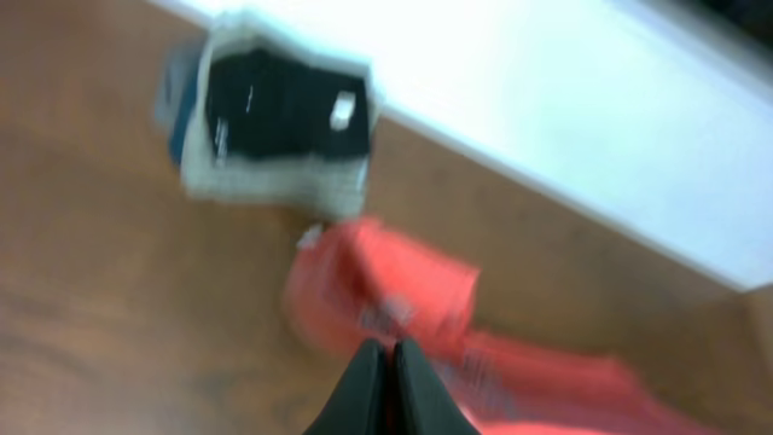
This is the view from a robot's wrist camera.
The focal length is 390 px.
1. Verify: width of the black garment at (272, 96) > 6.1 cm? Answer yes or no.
yes
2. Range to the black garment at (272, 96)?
It's 21.1 in away.
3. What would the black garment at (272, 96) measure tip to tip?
Around 8.7 in long.
